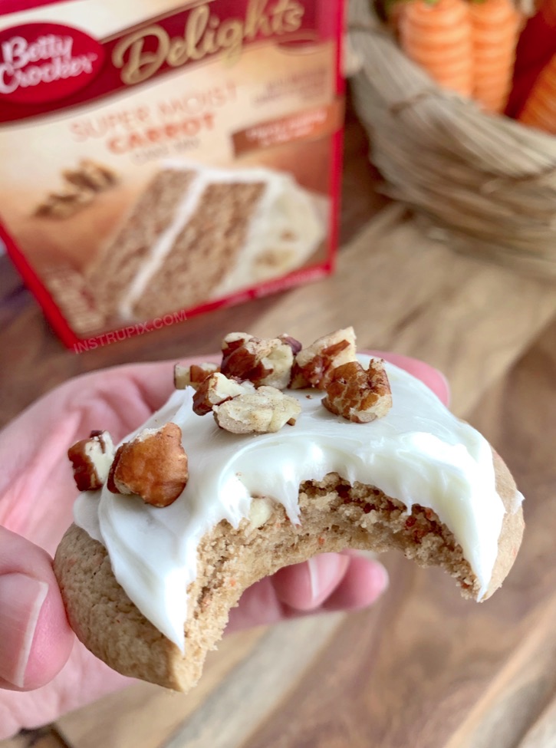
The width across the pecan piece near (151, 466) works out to 12 mm.
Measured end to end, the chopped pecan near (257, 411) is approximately 14 mm.
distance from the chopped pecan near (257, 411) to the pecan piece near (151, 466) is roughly 19 mm
